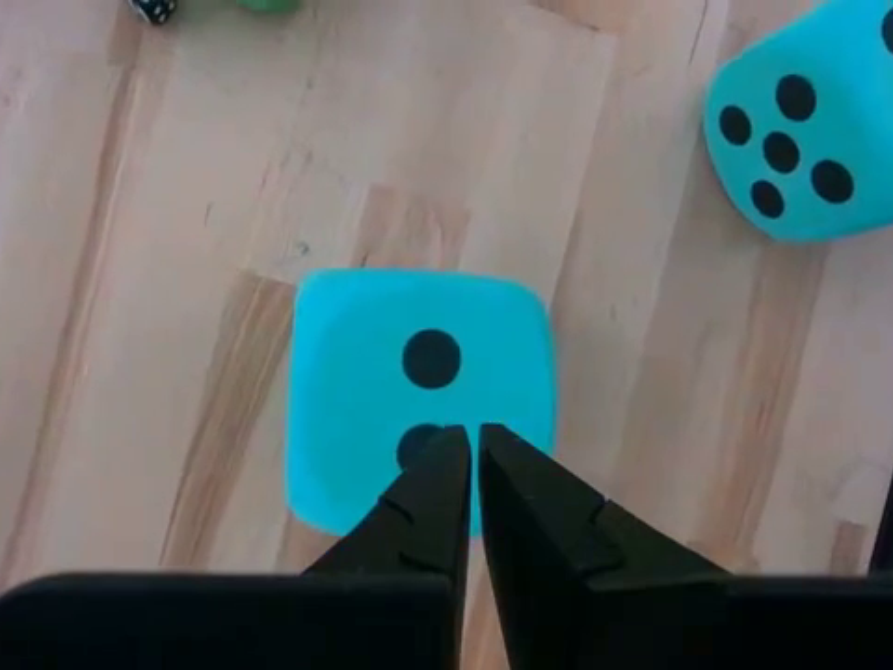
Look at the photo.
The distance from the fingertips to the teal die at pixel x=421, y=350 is 0.06 m.
